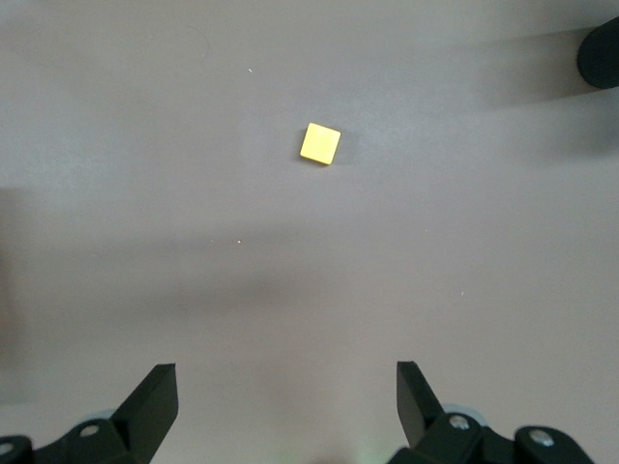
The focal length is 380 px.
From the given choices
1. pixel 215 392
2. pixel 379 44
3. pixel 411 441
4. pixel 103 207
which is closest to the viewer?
pixel 411 441

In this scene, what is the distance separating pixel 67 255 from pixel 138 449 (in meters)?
0.640

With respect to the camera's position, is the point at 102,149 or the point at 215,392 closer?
the point at 102,149

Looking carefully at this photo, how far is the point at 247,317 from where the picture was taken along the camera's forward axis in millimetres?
656

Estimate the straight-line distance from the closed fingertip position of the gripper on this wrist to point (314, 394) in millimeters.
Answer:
566

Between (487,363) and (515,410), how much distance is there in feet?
0.357

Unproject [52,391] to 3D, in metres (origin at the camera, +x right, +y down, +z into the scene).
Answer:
(-0.480, 0.294, 0.686)

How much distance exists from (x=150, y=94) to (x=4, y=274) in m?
0.409

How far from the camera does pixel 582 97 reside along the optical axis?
0.587 metres

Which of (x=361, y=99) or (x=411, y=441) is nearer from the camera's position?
(x=411, y=441)

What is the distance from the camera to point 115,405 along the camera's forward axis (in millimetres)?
689

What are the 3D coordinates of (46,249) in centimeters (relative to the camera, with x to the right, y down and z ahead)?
(-45.8, 2.8, 64.1)

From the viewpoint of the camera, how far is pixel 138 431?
0.385 feet

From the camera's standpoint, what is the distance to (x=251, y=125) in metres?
0.603

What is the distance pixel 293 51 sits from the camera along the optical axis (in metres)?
0.583

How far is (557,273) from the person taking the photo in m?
0.635

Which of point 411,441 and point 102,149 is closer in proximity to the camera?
point 411,441

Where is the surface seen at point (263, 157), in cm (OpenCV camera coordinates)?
(-7.9, -12.5, 61.1)

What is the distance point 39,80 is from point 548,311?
932 millimetres

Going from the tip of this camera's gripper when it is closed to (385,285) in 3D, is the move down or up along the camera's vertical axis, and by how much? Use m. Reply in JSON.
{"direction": "down", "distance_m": 0.030}

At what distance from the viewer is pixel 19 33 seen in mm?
581

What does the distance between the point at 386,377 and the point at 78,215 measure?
605 mm

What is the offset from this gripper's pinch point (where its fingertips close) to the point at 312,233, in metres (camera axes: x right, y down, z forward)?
(0.012, -0.060, 0.466)

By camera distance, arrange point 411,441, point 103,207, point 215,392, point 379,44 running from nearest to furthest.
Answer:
1. point 411,441
2. point 379,44
3. point 103,207
4. point 215,392

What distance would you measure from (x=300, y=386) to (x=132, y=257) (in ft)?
1.227

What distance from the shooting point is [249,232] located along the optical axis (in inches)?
24.85

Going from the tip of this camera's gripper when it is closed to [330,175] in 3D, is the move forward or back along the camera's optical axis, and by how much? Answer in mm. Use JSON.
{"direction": "forward", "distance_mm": 450}
